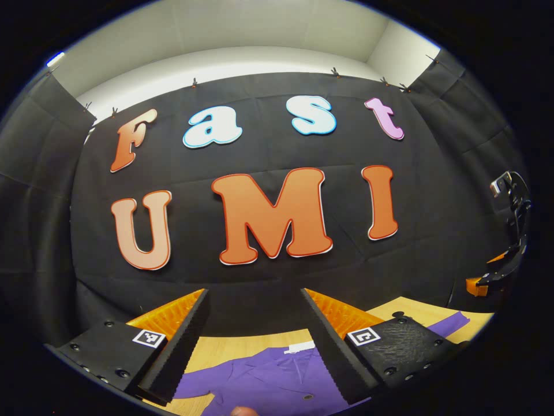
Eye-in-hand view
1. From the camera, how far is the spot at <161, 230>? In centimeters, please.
56.8 centimeters, roughly.
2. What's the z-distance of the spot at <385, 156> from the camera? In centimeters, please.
Maybe 67.9 centimeters.
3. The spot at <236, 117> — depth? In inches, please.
It's roughly 25.8 inches from the lens.
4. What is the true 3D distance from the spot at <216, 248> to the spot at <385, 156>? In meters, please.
Straight line: 0.800 meters.
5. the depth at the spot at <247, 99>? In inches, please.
Roughly 26.4 inches from the viewpoint.
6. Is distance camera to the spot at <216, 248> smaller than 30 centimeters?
no
